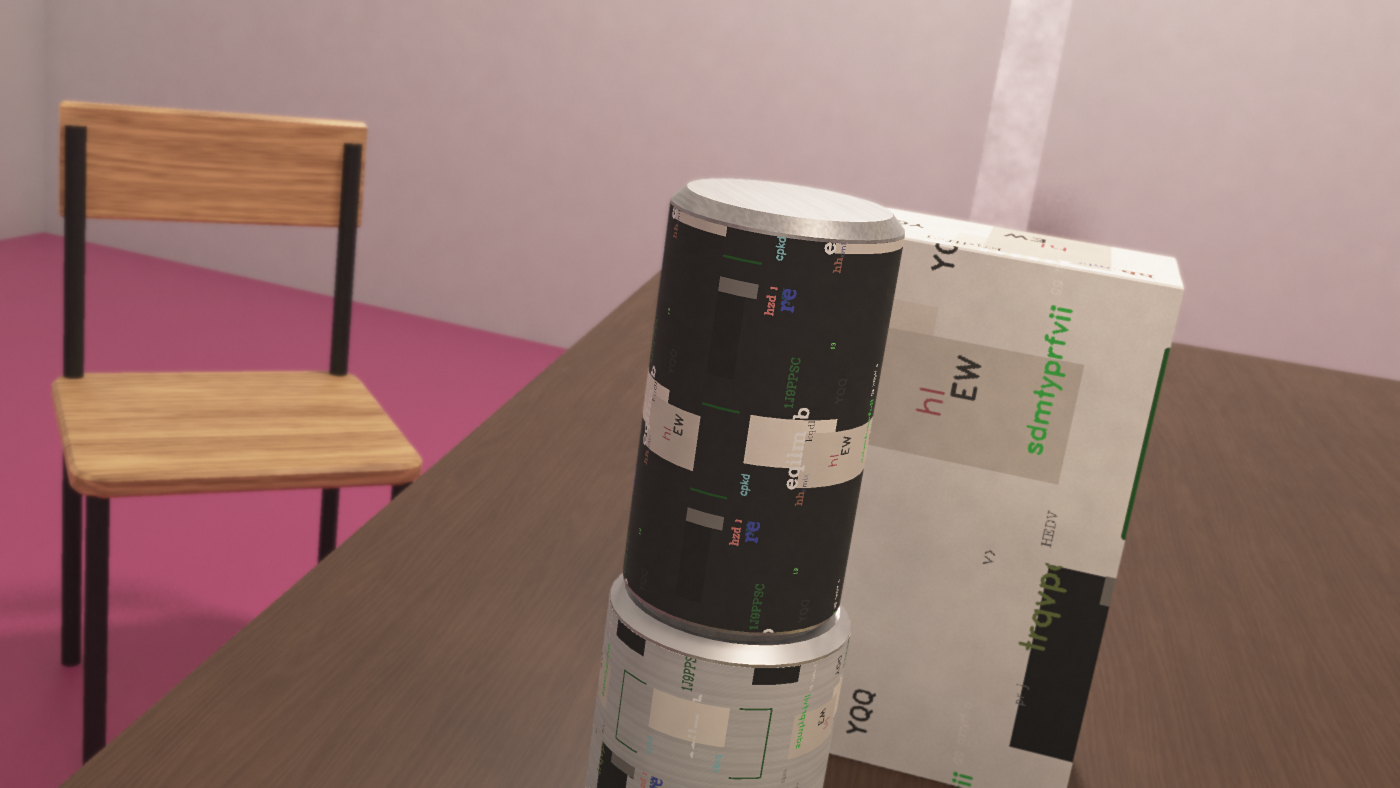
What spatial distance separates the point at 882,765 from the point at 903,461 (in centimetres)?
12.5

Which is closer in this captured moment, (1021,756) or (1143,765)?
(1021,756)

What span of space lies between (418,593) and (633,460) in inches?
9.16

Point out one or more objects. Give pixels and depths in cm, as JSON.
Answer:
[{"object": "can", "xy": [759, 405], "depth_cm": 38.8}]

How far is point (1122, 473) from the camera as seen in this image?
1.693ft

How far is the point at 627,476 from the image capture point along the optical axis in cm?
84.4

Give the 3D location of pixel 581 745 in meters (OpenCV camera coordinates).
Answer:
(-0.045, 0.135, 0.556)

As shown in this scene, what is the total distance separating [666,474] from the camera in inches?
15.93

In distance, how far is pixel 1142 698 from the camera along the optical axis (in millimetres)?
658

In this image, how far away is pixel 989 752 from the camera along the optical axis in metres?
0.556

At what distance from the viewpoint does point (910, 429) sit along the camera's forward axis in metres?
0.533

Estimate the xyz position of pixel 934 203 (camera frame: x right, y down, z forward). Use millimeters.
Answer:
(620, -503, 3839)

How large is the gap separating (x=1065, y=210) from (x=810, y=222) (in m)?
3.508

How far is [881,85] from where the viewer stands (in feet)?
12.501

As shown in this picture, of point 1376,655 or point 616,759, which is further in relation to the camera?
point 1376,655

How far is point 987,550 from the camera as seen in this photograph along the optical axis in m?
0.536

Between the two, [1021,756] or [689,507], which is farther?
[1021,756]

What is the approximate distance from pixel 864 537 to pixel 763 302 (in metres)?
0.191
